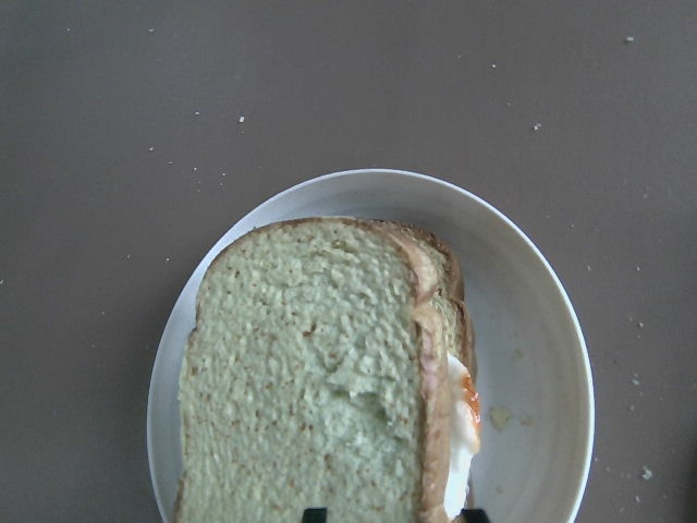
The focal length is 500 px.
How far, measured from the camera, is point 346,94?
0.976 ft

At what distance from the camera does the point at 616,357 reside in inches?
7.90

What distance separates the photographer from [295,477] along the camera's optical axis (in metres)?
0.18

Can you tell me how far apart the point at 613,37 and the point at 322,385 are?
214 mm

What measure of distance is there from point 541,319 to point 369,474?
0.297ft

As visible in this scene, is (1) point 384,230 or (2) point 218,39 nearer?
(1) point 384,230

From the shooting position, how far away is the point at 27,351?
34.0cm

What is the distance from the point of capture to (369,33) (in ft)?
1.00

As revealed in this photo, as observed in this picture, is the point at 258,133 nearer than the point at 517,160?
No

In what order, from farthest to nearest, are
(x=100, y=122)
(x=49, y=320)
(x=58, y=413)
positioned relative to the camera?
(x=100, y=122) → (x=49, y=320) → (x=58, y=413)

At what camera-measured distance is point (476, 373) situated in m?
0.21

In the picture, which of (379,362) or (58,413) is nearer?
(379,362)

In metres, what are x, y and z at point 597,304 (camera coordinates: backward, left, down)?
(-0.210, -0.103, 0.019)

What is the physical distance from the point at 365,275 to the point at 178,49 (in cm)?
28.2

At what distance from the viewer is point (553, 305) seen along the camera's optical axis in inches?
7.72

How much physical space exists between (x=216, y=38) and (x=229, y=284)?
0.23m

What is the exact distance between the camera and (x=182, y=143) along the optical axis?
1.121 feet

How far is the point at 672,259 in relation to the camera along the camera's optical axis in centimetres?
20.4

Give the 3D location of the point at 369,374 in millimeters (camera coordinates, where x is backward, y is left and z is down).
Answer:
(-176, -7, 40)

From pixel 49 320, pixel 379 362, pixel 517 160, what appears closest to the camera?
pixel 379 362

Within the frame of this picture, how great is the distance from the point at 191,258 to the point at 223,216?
1.29 inches

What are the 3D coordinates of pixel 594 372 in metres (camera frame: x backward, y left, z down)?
(-0.202, -0.098, 0.045)
